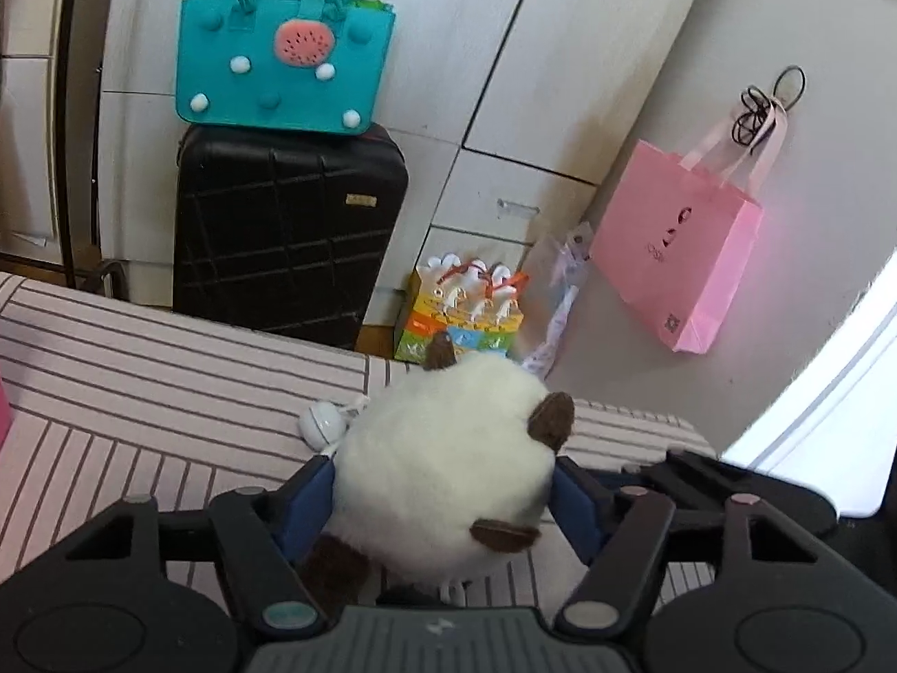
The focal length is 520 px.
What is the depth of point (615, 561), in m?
0.071
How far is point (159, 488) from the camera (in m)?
0.158
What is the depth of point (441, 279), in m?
1.127
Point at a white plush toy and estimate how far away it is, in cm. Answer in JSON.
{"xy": [441, 467], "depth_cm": 13.9}
